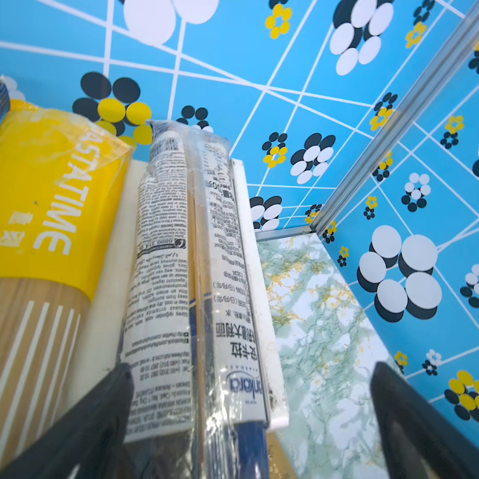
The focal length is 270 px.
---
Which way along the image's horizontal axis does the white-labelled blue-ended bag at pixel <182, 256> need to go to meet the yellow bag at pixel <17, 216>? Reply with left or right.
Left
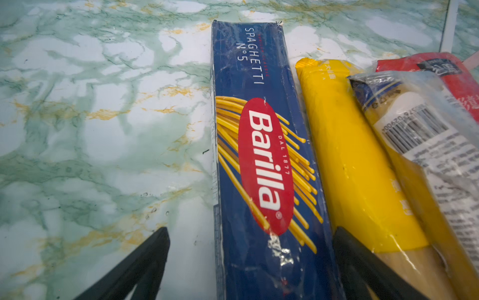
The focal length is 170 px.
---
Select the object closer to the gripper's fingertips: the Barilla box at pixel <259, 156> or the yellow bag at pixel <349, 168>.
The Barilla box
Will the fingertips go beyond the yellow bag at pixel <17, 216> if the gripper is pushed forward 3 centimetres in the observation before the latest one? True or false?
False
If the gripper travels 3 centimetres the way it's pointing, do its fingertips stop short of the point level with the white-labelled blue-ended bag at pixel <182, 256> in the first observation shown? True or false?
True
